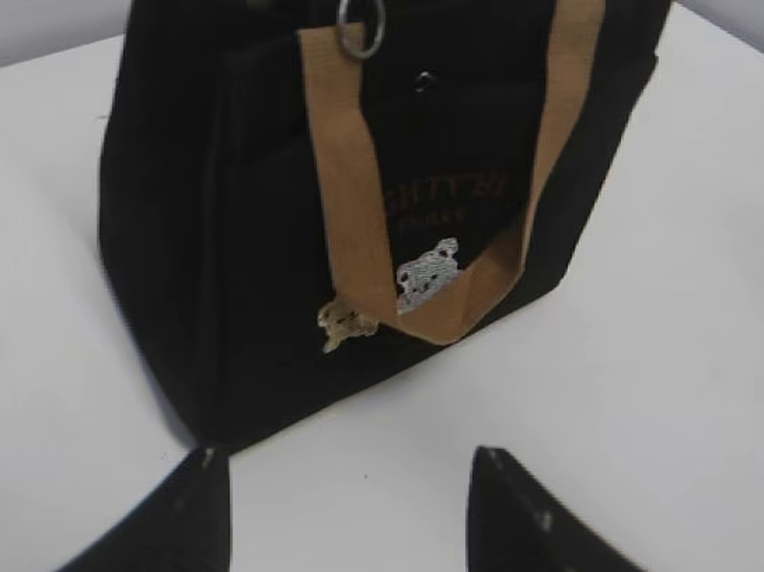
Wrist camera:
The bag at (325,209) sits 16.2 cm from the gripper's fingertips.
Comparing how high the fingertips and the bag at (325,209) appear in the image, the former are lower.
